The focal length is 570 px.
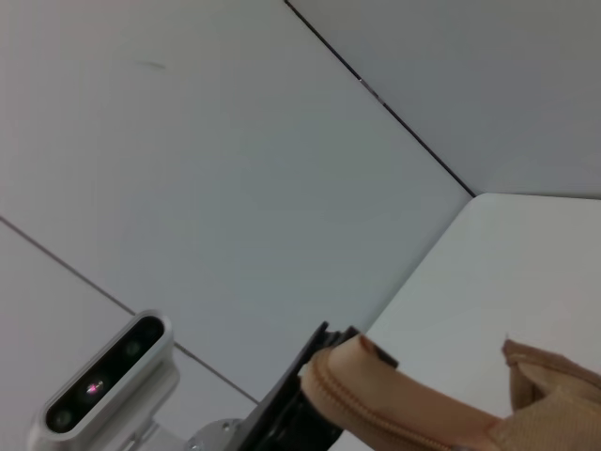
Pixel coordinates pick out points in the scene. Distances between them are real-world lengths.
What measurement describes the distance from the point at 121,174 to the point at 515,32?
0.439 meters

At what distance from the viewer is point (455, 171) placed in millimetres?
765

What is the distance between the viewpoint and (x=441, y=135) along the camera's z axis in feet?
2.339

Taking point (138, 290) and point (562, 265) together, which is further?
point (138, 290)

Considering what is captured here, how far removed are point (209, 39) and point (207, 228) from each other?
0.734 feet

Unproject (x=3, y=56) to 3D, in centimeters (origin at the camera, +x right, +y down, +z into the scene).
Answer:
(-32.2, -18.1, 60.9)

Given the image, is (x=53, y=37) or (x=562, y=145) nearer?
(x=562, y=145)

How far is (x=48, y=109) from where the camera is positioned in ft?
2.059

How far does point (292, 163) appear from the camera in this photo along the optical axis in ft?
2.366

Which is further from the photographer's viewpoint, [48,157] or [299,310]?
[299,310]

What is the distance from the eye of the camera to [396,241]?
777 mm

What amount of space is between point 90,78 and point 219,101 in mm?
144

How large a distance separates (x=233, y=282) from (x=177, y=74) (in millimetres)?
258

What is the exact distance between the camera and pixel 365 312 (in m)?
0.774

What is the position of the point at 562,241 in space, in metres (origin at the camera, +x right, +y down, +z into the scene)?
(0.258, 0.014, 0.580)

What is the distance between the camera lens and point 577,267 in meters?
0.540

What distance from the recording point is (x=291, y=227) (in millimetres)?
730

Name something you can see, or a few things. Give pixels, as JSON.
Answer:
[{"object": "bag", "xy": [404, 400]}]
